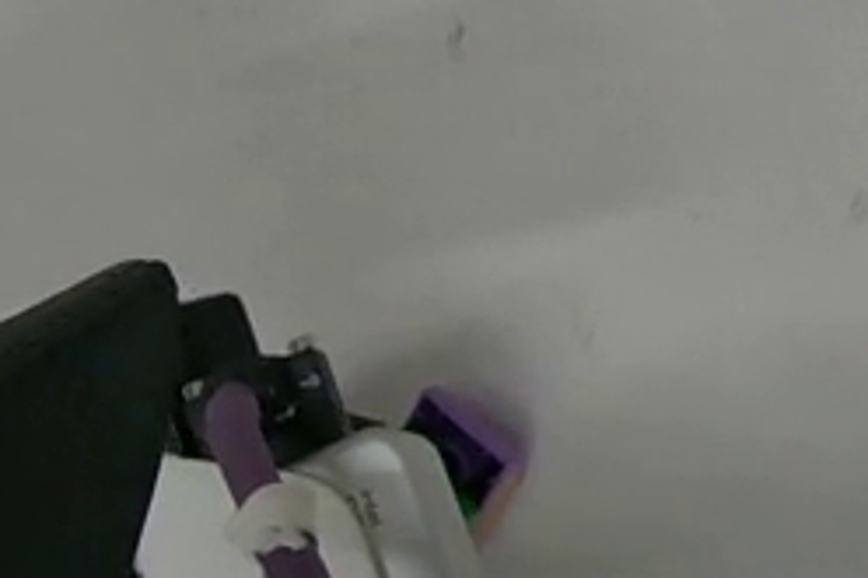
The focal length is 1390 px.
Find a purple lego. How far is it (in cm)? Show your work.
Position in the image: (481, 453)
Endpoints: (436, 391), (508, 499)
Span in the image = √((508 - 436)² + (499 - 391)²) = 130 px
Actual span ≈ 3.6 cm
Depth = focal length · actual span / span in the image = 1390 · 3.6 / 130 = 38.5 cm
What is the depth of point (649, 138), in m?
0.357
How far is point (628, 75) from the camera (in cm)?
35.8
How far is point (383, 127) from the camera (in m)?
0.395
